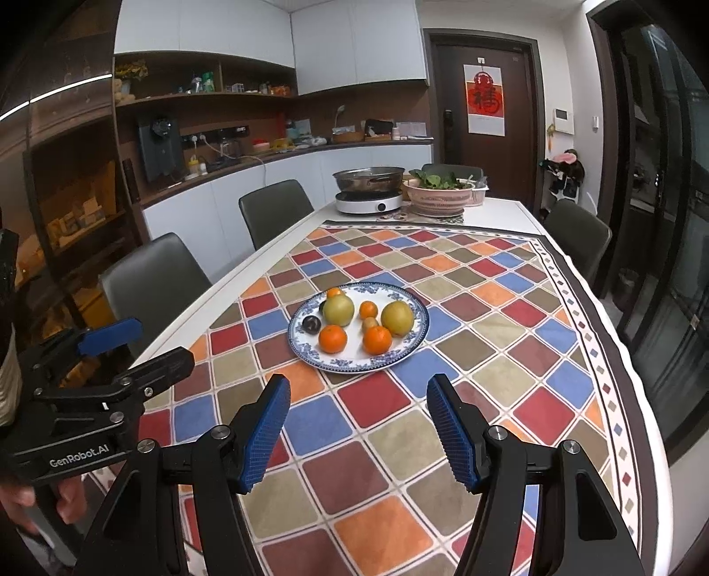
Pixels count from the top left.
**Please compare the steel pot located at x=370, y=188 and the spot at pixel x=403, y=290 and say which is nearer to the camera.**
spot at pixel x=403, y=290

**Please compare the blue-and-white plate located at x=417, y=341 and the spot at pixel x=470, y=243 and say which is nearer to the camera.**
blue-and-white plate located at x=417, y=341

**Please compare the spot at pixel x=230, y=419 and the spot at pixel x=366, y=244 and say which is nearer to the camera.**
spot at pixel x=230, y=419

